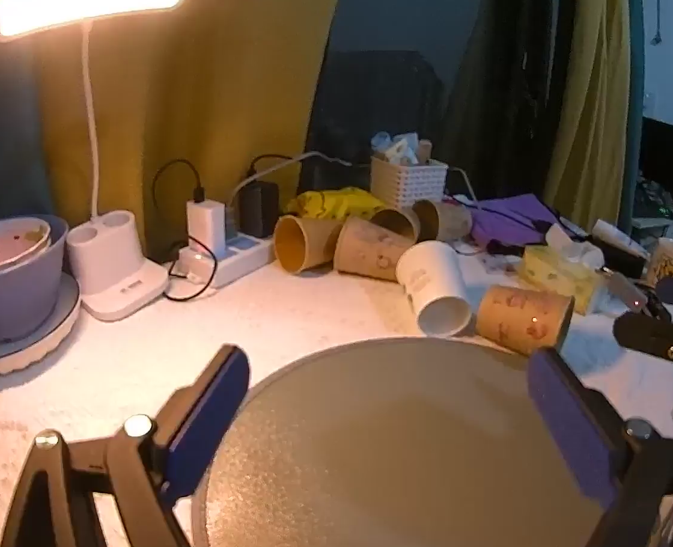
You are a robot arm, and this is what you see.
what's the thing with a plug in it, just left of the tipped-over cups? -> a white power strip
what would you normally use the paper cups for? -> holding drinks
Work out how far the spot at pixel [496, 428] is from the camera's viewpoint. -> approx. 9.4 in
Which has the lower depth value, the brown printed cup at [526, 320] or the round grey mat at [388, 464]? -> the round grey mat
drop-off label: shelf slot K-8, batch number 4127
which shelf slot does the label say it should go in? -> it should go in shelf slot K-8.
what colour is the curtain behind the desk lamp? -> mustard yellow
